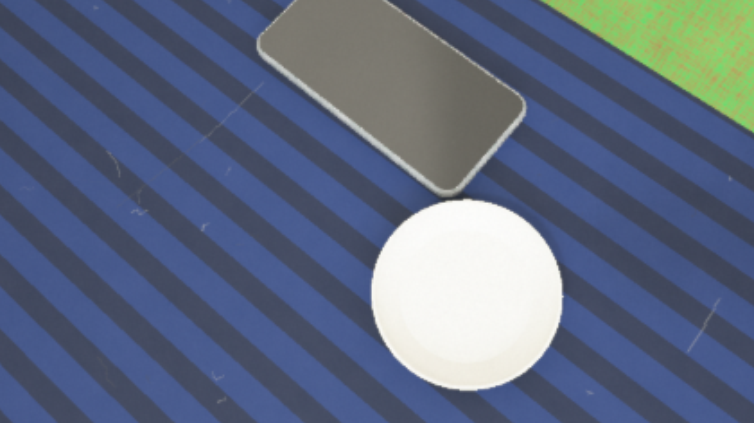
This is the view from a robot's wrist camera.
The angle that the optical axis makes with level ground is 73°.
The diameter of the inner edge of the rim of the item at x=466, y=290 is 9.1 cm.
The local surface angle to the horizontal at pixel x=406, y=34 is 0°.
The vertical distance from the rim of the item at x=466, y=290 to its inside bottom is 1.1 cm.
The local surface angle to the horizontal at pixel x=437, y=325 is 0°.
